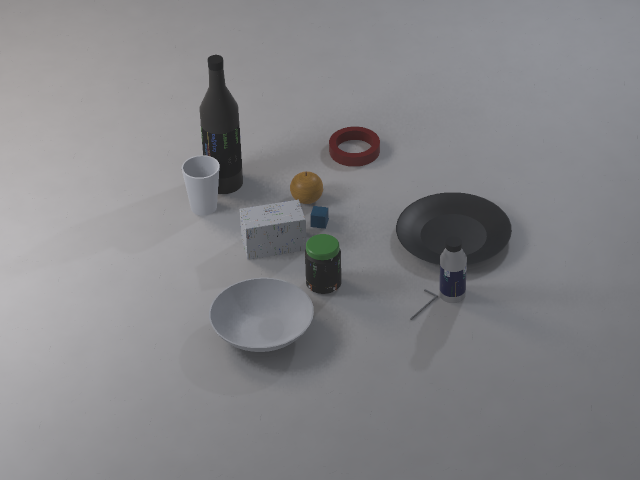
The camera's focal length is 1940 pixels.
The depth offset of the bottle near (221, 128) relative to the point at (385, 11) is -2.0 ft.
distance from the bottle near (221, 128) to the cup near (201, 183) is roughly 0.4 ft
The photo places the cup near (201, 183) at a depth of 12.3 ft.
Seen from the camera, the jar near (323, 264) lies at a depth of 11.8 ft.
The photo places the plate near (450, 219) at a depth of 12.4 ft.
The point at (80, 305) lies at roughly 11.9 ft from the camera.
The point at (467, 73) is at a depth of 13.7 ft.
